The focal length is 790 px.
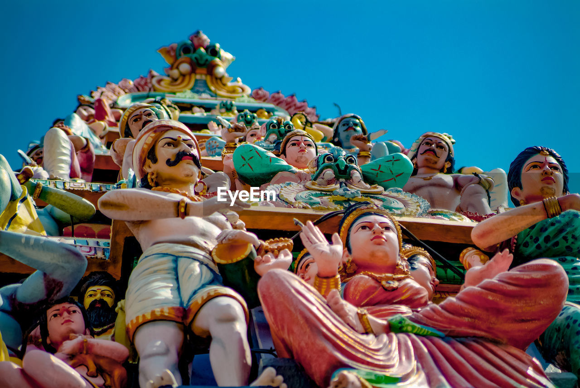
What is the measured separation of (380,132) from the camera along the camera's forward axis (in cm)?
1295

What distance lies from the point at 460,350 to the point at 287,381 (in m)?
1.08

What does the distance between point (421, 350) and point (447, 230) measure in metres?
2.52

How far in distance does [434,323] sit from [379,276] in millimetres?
703

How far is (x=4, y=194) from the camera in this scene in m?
6.43

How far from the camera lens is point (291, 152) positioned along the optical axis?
10.1 meters

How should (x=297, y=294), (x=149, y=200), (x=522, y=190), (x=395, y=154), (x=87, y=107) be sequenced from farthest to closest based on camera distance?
(x=87, y=107), (x=395, y=154), (x=522, y=190), (x=149, y=200), (x=297, y=294)

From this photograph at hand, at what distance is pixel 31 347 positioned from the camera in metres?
5.10

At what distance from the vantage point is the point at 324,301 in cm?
474

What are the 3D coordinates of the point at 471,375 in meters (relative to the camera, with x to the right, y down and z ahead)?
(1.06, 1.05, 4.59)

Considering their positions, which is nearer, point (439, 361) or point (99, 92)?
point (439, 361)

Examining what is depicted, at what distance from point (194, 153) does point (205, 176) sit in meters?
3.06

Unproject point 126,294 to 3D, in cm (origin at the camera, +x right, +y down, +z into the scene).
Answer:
(-112, 68, 541)

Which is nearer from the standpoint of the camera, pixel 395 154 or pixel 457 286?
pixel 457 286

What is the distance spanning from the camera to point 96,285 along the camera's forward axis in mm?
5879

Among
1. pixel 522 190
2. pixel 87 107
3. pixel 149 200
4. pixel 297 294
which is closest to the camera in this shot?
pixel 297 294

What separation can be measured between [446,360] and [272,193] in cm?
355

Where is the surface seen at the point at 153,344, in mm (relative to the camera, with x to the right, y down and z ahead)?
(-806, 888, 4668)

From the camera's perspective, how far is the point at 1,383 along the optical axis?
447 cm

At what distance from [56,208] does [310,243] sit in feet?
12.8

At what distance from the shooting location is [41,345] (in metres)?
5.25

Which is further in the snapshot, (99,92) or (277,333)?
(99,92)

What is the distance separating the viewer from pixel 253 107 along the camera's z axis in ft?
60.5
